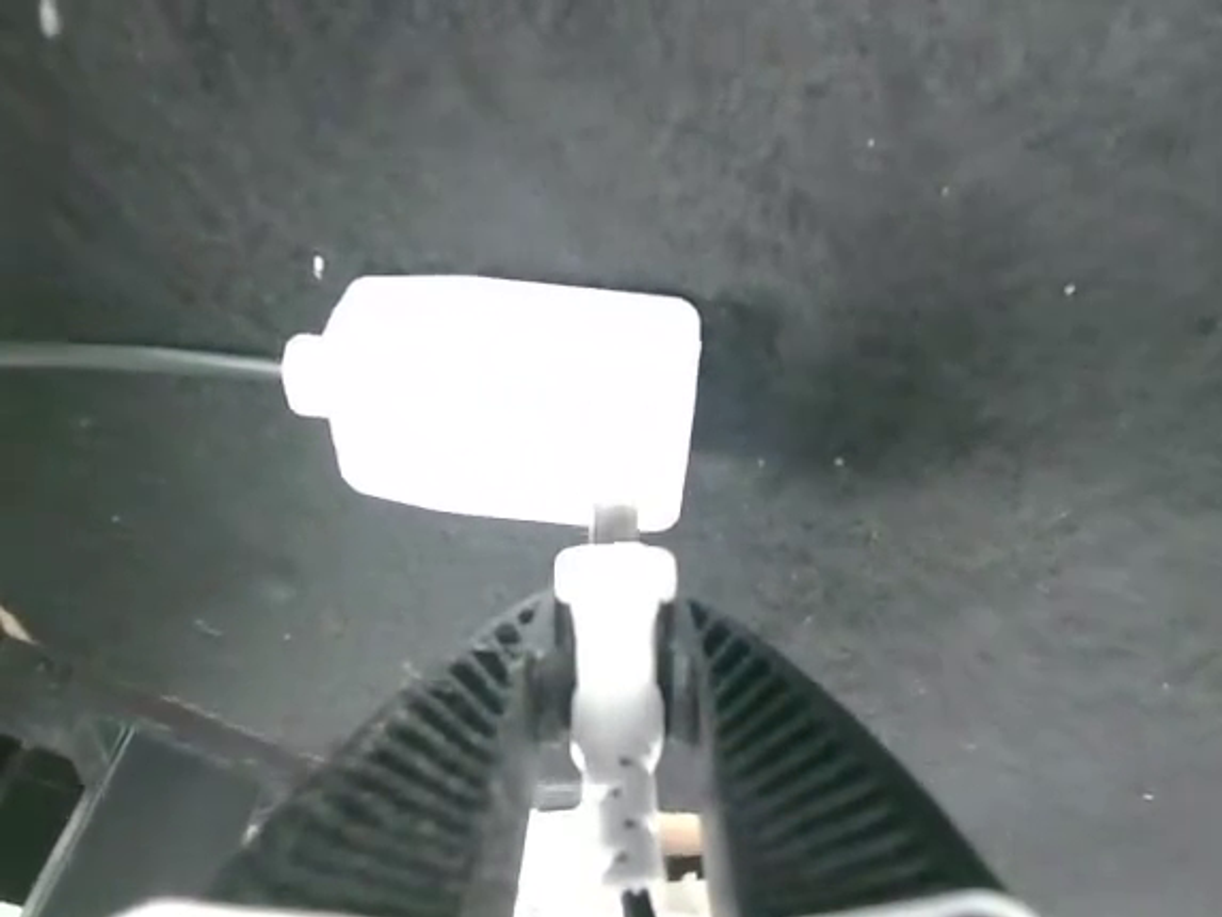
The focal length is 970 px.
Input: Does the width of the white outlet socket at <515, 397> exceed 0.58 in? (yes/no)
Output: yes
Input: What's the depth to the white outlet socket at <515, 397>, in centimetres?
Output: 12.9 cm
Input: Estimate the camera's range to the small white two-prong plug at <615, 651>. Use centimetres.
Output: 12.5 cm
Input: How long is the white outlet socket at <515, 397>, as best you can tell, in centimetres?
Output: 5.9 cm
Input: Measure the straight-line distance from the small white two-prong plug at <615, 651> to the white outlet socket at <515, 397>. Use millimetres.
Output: 36 mm
